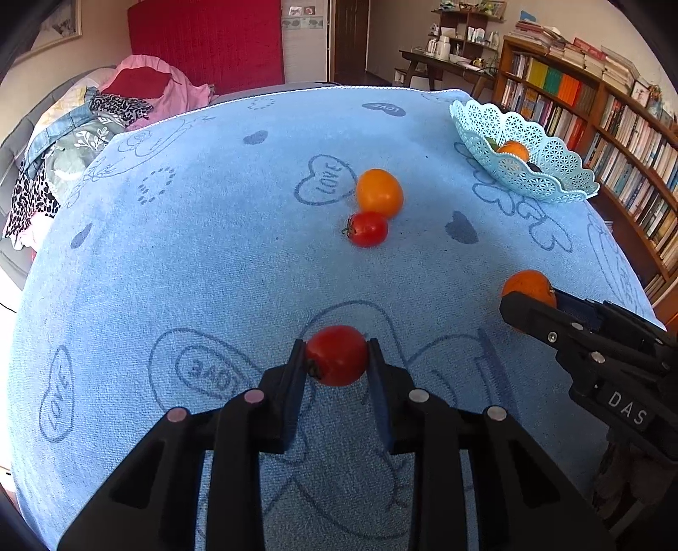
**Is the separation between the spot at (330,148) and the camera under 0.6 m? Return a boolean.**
true

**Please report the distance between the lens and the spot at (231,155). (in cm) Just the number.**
24.7

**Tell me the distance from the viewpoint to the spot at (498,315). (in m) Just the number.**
0.156

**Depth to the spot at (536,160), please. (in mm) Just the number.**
272

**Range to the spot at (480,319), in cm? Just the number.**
15.4

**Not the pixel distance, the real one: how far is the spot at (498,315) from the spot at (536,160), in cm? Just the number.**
29.9

